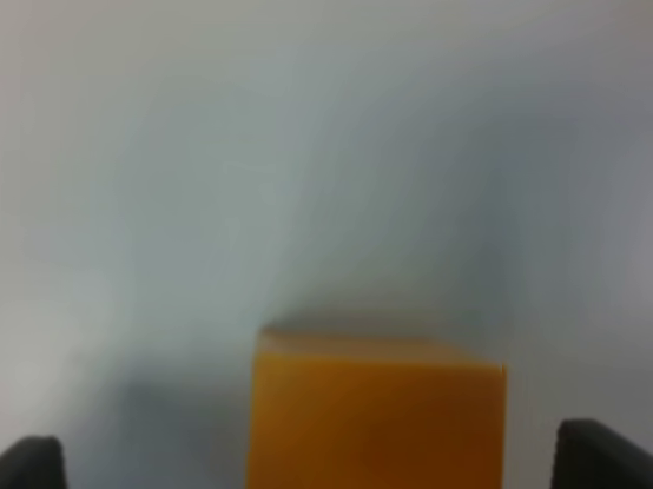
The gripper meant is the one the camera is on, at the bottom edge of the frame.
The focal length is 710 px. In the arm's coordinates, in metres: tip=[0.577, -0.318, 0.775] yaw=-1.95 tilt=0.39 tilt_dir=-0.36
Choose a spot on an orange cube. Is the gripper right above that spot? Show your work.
Orange cube: pixel (376, 453)
Spot straight below the gripper: (301, 469)
Gap right in the picture: about 0.010 m
Gap up in the picture: about 0.006 m
Picture right, in the arm's axes = (cos(yaw), sin(yaw)) = (cos(-1.95), sin(-1.95)) = (-0.370, -0.929)
Picture up, in the arm's axes = (-sin(yaw), cos(yaw)) = (0.929, -0.370)
Move = gap right * picture right + gap up * picture up = 0.010 * (-0.370, -0.929) + 0.006 * (0.929, -0.370) = (0.002, -0.012) m
New position = tip + move = (0.577, -0.318) + (0.002, -0.012) = (0.579, -0.330) m
Length of the move = sqrt(0.002^2 + (-0.012)^2) = 0.012 m
Lined up (within 0.02 m)? 0.012 < 0.02, so yes
